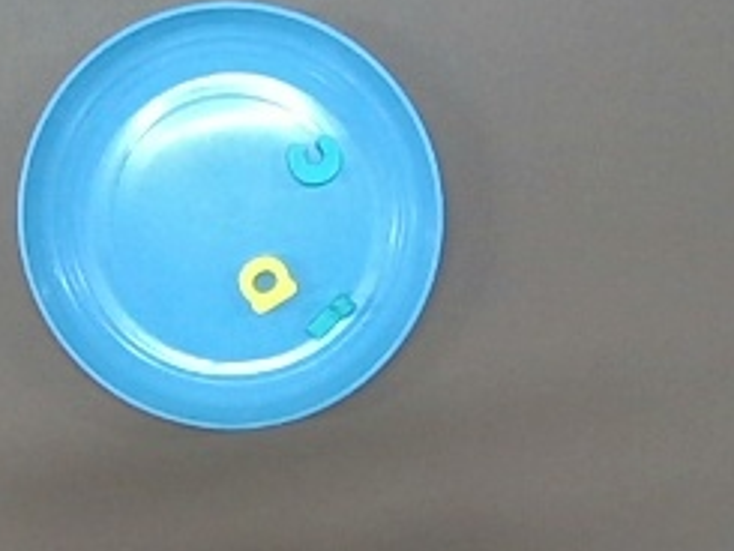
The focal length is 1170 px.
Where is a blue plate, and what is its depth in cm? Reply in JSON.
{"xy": [169, 214], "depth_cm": 55.7}
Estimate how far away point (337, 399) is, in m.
0.56
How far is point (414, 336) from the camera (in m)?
0.57
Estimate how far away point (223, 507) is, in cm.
58.9
